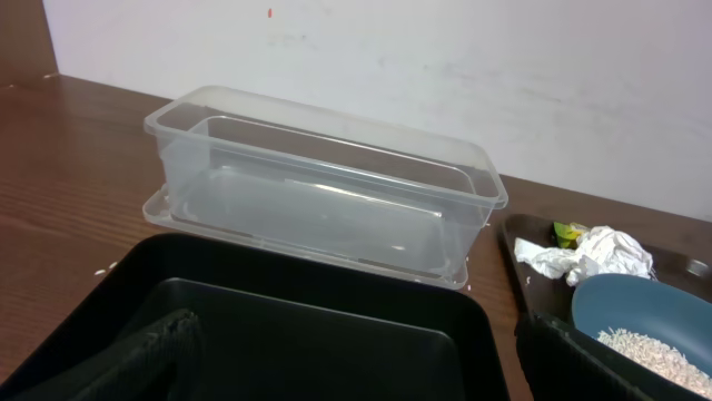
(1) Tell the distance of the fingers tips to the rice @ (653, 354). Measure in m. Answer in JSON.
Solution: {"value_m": 0.364}
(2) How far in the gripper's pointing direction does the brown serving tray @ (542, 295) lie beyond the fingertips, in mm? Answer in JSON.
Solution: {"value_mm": 219}
